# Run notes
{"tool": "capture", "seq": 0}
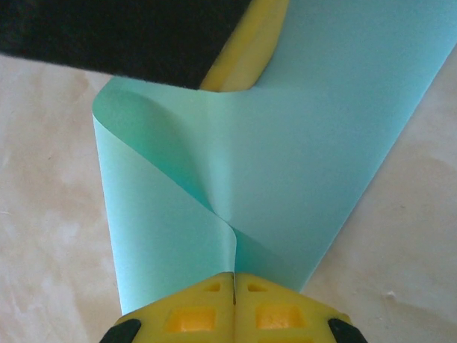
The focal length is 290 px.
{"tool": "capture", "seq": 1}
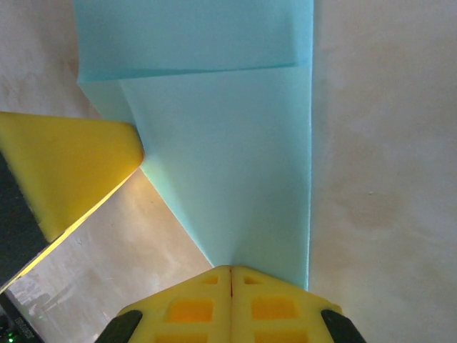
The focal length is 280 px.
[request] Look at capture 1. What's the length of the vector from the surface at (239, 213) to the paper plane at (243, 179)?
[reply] 1.1 cm
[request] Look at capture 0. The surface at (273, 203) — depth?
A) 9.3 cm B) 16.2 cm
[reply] A) 9.3 cm
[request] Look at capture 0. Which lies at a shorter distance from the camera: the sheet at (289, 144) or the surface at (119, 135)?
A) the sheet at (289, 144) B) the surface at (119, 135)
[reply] A) the sheet at (289, 144)
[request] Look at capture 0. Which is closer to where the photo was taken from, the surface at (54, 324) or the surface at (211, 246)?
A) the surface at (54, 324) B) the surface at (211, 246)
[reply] B) the surface at (211, 246)
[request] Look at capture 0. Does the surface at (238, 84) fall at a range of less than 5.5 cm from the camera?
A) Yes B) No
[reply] B) No
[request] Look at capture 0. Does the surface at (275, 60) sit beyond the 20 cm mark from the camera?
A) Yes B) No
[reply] B) No
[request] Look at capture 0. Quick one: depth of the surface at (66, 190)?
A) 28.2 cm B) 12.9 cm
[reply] B) 12.9 cm
